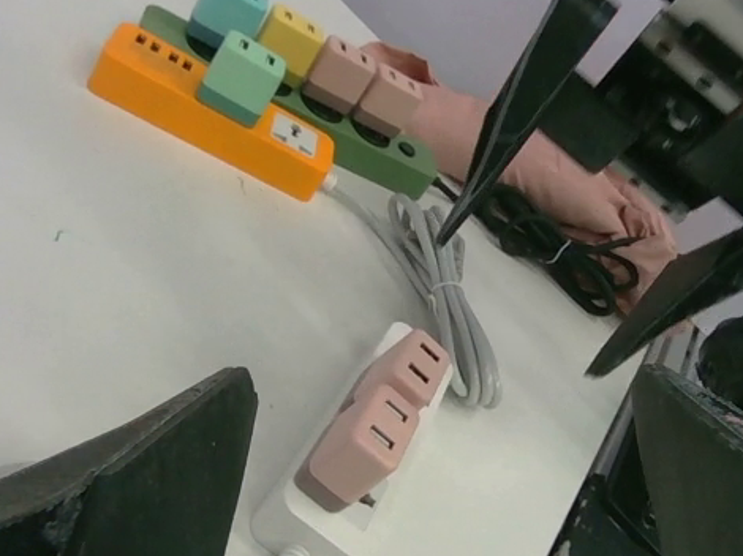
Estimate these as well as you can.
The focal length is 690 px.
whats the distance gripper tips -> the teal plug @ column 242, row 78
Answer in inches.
The fingertips are 13 in from the teal plug @ column 242, row 78.
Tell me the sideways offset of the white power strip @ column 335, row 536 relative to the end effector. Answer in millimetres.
Around 48 mm to the left.
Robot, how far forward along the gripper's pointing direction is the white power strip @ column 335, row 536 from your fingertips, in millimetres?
26 mm or so.
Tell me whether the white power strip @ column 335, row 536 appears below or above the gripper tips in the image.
The white power strip @ column 335, row 536 appears below the gripper tips in the image.
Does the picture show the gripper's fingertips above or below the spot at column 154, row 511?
The gripper's fingertips appear above the spot at column 154, row 511 in the picture.
